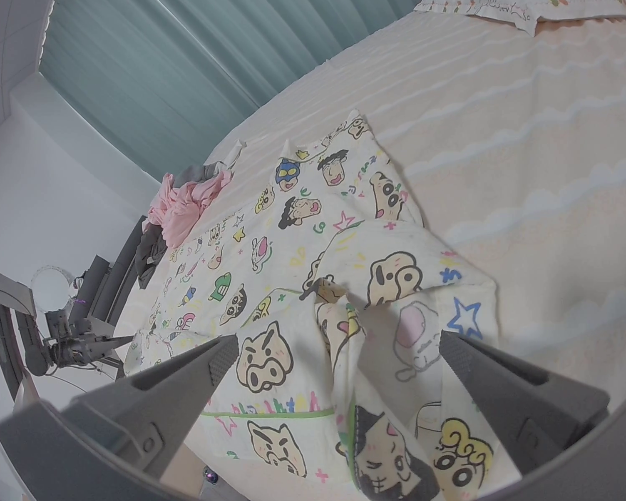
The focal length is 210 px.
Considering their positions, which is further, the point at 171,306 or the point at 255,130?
the point at 255,130

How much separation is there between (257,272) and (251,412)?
15.1 cm

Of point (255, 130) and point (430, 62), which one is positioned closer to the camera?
point (430, 62)

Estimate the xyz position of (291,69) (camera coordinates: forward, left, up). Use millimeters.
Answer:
(1159, 168, 1205)

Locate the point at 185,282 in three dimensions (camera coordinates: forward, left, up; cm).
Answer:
(38.2, 24.3, -6.4)

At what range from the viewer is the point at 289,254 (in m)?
0.23

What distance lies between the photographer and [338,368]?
0.10 meters

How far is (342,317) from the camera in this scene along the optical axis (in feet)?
0.35

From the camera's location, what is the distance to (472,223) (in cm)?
12.2

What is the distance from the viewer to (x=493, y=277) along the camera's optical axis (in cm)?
9.9

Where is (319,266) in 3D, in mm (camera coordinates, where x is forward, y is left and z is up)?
(173, -5, -13)

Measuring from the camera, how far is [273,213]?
0.28 metres

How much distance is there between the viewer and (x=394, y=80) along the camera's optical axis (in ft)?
0.95

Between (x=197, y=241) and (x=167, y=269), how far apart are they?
211 millimetres

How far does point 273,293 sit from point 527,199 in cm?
21.6

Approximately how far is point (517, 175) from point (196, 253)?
51.2cm

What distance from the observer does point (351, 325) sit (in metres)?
0.10

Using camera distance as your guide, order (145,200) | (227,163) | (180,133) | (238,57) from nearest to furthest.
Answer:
1. (227,163)
2. (238,57)
3. (180,133)
4. (145,200)

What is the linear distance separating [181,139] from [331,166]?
2.18 metres

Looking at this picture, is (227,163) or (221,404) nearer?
(221,404)

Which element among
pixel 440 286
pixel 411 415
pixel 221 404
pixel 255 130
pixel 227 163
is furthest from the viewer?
pixel 255 130

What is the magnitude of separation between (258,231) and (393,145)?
201 millimetres

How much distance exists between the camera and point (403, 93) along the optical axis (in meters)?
0.25
